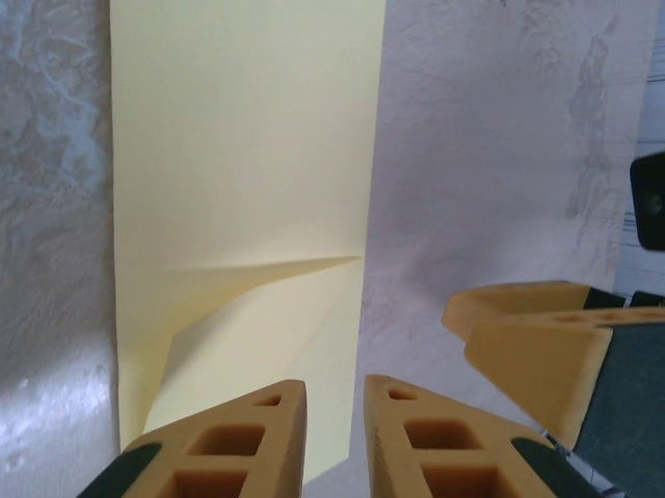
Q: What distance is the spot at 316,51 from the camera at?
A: About 13.5 centimetres.
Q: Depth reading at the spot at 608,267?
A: About 48.8 centimetres.
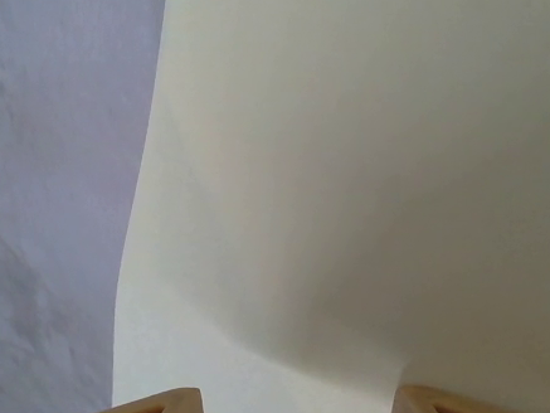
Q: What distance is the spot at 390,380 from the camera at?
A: About 9.0 centimetres.
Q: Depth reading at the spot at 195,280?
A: About 11.9 centimetres.
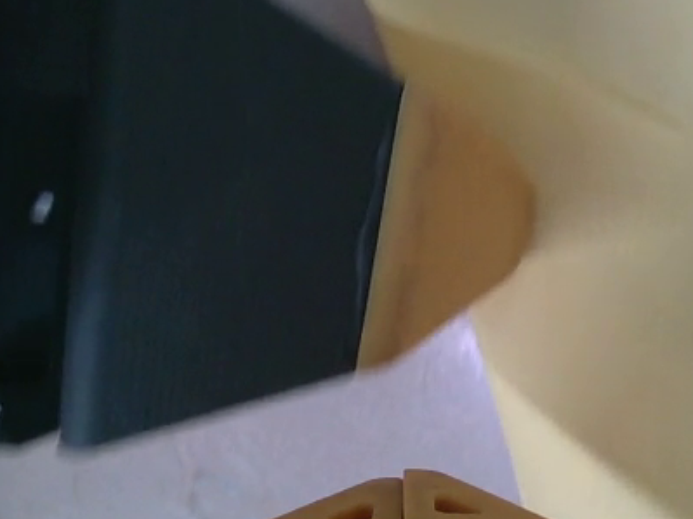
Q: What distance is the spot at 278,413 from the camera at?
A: About 16.5 centimetres.
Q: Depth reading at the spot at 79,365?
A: About 7.7 centimetres.
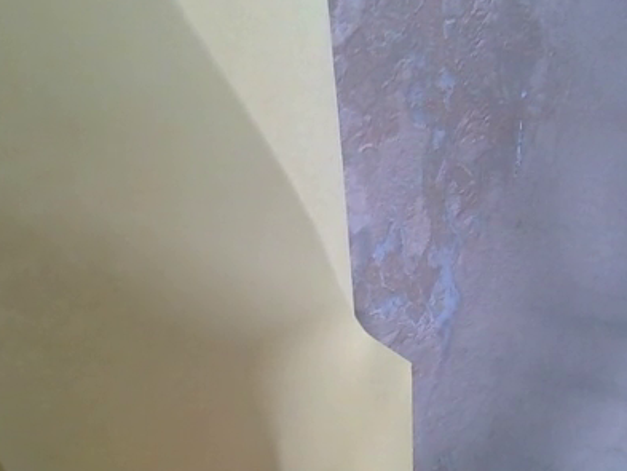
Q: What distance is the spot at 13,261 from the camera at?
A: About 6.0 centimetres.
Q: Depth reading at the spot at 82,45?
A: About 6.4 centimetres.
